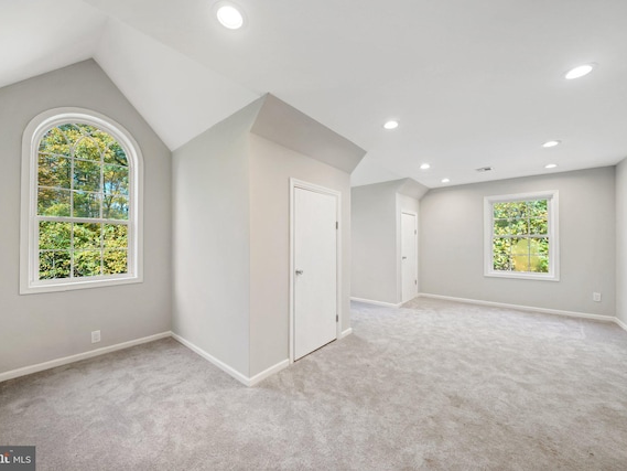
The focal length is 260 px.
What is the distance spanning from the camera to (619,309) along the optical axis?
154 inches

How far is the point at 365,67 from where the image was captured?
1.82 meters

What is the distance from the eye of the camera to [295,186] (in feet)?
9.05

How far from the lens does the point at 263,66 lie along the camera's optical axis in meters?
1.82

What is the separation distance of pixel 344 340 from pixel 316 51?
9.92ft

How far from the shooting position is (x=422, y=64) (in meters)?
1.77

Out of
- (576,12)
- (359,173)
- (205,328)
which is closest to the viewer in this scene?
(576,12)

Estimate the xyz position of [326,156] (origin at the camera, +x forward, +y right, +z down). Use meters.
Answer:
(3.06, 0.15, -0.93)

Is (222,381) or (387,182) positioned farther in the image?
(387,182)

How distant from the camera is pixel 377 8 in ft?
4.43

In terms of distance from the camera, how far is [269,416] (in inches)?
74.1

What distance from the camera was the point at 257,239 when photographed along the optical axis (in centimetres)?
236

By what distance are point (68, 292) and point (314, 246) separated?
2601 mm

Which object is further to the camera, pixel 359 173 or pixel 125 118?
pixel 359 173

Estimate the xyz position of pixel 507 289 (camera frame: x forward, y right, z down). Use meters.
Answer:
(4.91, 3.64, 1.01)

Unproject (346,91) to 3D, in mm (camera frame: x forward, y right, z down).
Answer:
(2095, 265, -1164)

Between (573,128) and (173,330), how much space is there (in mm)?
5165

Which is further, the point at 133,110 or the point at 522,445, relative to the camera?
the point at 133,110

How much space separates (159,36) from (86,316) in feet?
9.22

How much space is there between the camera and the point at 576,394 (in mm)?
2162

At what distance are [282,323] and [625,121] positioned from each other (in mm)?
3920

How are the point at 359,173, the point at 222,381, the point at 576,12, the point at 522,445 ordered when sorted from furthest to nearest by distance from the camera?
1. the point at 359,173
2. the point at 222,381
3. the point at 522,445
4. the point at 576,12

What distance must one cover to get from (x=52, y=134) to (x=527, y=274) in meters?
7.19
